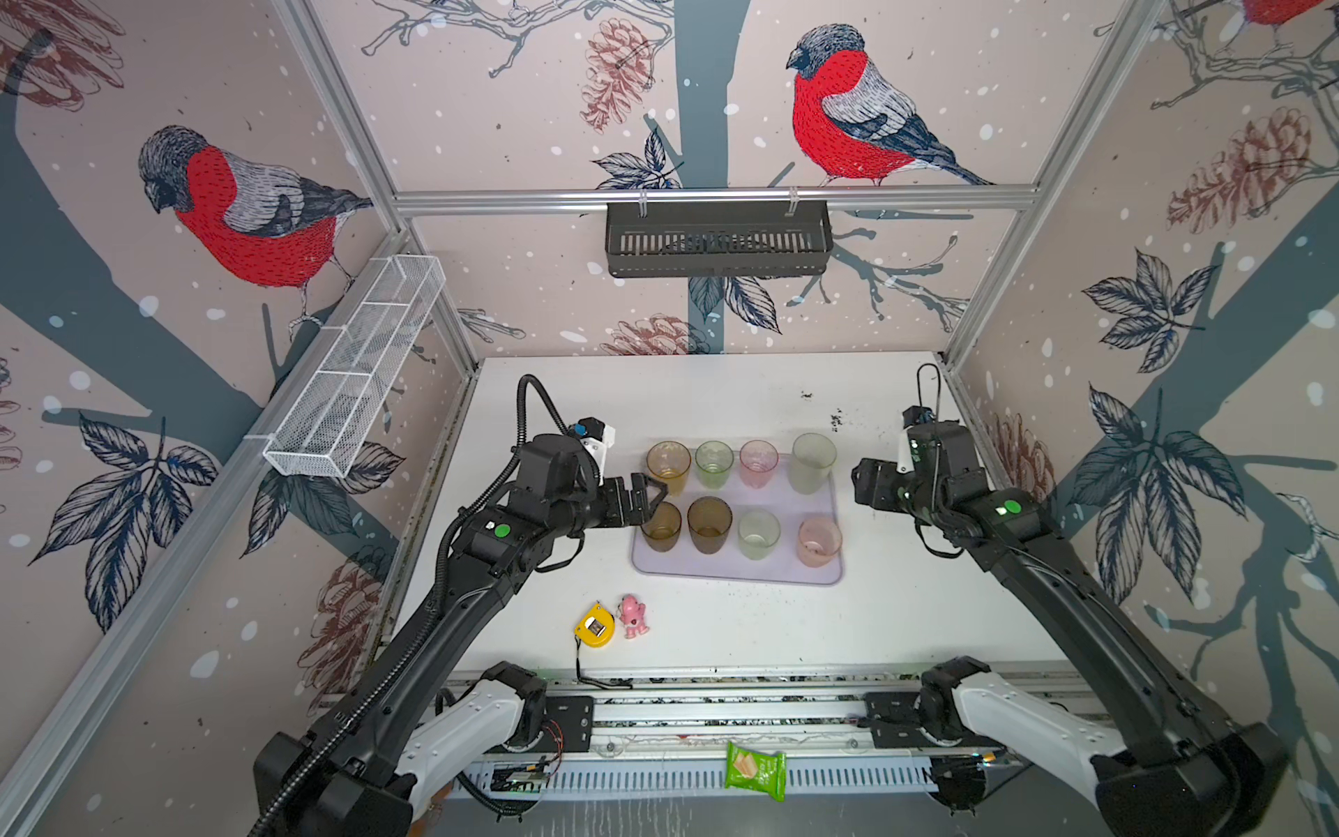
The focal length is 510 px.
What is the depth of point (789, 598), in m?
0.862
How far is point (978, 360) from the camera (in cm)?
121.3
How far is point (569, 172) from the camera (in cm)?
92.3
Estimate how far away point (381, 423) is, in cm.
95.1
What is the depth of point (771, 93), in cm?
84.9
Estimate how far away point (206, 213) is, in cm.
60.9
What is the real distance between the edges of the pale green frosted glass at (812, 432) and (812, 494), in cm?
13.8
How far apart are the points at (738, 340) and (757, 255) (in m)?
0.235
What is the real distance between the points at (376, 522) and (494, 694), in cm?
46.6
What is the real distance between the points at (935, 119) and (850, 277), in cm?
32.8
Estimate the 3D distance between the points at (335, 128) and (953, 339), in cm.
130.6
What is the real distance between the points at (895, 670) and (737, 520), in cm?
33.7
